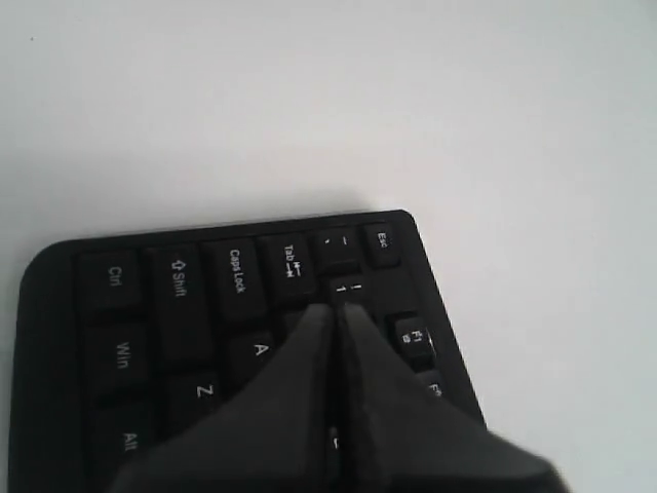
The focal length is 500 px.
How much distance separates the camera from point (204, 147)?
209 mm

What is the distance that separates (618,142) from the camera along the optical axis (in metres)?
0.310

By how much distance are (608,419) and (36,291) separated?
0.229 meters

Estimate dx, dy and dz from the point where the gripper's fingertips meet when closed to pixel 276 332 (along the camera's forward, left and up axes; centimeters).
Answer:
(4.6, 1.8, -0.1)

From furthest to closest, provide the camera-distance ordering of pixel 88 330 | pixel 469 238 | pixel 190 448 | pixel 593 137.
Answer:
1. pixel 593 137
2. pixel 469 238
3. pixel 88 330
4. pixel 190 448

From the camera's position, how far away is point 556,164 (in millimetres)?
281

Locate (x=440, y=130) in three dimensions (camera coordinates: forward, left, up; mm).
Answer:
(261, -58, 49)

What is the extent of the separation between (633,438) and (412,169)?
0.152 meters

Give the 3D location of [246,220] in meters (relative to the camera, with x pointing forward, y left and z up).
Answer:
(0.202, 0.032, 0.002)

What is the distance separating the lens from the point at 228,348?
0.516ft

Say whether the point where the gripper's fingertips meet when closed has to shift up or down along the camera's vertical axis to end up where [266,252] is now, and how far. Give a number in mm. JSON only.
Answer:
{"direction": "up", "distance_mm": 25}

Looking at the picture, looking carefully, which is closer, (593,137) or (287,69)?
(287,69)

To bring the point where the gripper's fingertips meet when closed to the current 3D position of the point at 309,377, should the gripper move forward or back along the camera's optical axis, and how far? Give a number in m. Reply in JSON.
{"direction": "back", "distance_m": 0.038}

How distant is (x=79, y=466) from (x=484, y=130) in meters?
0.233

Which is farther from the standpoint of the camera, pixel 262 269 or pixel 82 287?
pixel 262 269

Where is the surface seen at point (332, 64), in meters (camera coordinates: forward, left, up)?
(0.255, -0.002, 0.081)

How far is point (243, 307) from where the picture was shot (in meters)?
0.164

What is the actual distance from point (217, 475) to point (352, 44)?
24.7 centimetres

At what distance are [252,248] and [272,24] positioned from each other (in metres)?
0.133

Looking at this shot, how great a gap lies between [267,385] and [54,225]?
131 millimetres

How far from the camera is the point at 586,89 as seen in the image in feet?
1.057

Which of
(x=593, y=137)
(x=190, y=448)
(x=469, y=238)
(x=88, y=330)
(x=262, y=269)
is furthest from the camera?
(x=593, y=137)

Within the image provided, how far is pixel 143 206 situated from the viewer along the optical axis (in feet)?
0.621

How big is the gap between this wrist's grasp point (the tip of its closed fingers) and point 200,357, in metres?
0.053

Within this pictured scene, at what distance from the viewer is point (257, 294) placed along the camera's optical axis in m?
0.168

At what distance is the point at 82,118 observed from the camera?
0.196 metres

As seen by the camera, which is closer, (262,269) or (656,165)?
(262,269)
